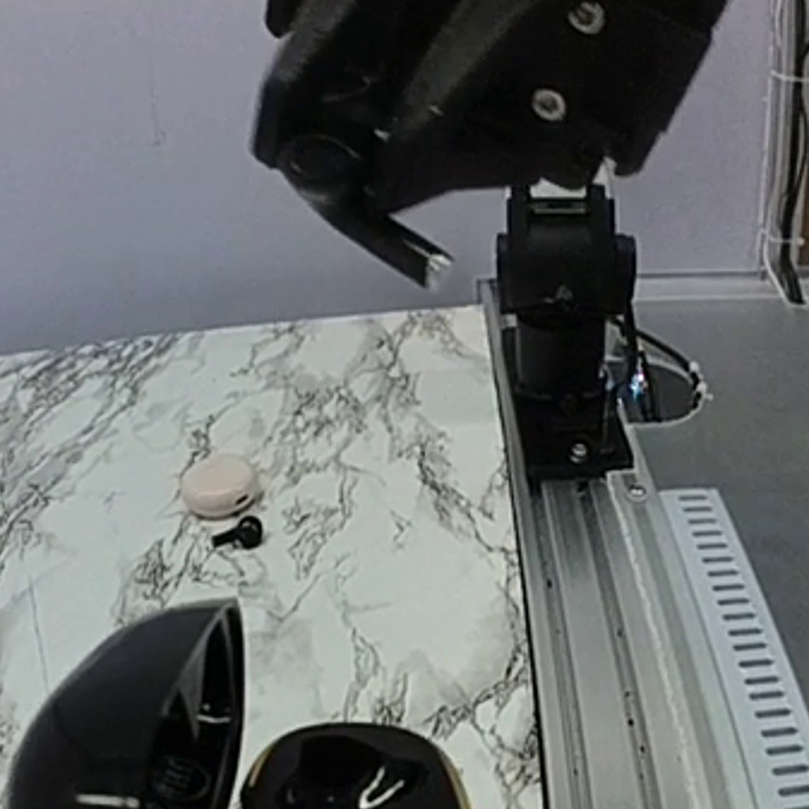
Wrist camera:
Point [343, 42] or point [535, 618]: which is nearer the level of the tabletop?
point [535, 618]

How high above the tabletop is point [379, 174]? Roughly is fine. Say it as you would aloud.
twenty-seven centimetres

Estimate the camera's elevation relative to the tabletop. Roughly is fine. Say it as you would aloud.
thirty centimetres

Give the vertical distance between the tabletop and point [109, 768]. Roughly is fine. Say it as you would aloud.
twenty-four centimetres

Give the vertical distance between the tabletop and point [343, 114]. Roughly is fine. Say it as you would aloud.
twenty-eight centimetres

